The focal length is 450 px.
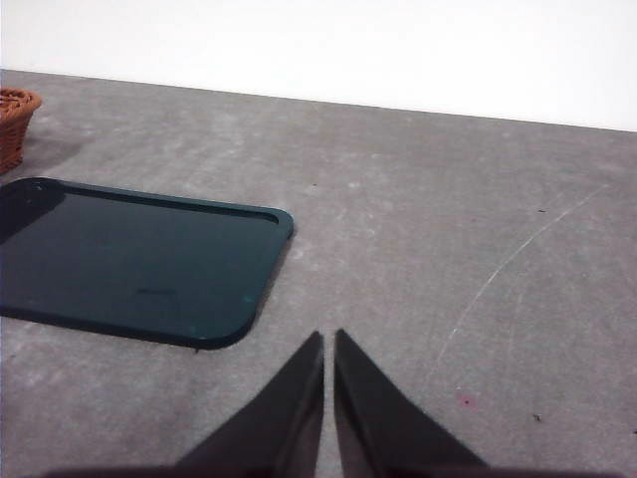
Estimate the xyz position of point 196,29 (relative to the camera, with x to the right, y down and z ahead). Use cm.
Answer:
(-19.4, -31.2, 67.5)

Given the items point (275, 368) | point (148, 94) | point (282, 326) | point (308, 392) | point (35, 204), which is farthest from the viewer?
point (148, 94)

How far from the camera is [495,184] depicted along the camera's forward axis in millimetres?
489

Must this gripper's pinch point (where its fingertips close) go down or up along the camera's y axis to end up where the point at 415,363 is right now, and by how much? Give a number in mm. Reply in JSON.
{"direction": "down", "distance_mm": 47}

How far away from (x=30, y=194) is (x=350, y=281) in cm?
30.3

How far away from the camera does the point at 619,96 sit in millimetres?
642

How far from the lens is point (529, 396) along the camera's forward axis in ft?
0.84

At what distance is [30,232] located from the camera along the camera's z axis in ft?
1.18

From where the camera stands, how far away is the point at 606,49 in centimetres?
61.3

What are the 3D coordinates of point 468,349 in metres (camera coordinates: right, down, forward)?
(0.089, 0.070, 0.284)

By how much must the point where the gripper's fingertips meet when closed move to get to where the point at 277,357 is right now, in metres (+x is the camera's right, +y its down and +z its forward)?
(-0.031, 0.042, 0.147)

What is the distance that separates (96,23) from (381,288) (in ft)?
2.13

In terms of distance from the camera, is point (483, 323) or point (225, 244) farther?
point (225, 244)

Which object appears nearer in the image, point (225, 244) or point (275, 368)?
point (275, 368)

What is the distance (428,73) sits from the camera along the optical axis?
0.66 m

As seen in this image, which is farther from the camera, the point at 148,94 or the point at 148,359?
the point at 148,94

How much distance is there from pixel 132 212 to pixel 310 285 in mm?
179

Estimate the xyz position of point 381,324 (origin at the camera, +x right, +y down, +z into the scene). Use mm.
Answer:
(37, 58, 298)

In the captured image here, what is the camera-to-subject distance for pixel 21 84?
2.291ft

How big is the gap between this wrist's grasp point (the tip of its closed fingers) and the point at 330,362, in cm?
15.1

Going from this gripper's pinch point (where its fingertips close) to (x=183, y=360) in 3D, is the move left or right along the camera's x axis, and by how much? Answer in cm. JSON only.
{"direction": "left", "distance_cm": 8.5}

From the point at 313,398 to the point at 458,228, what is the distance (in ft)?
1.11

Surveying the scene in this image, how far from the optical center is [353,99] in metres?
0.70

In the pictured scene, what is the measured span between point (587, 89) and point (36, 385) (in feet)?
2.38

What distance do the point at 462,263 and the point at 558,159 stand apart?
29.1 centimetres

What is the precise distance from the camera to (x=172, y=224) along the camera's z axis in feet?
1.25

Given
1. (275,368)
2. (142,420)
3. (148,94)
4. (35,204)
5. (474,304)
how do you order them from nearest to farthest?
1. (142,420)
2. (275,368)
3. (474,304)
4. (35,204)
5. (148,94)
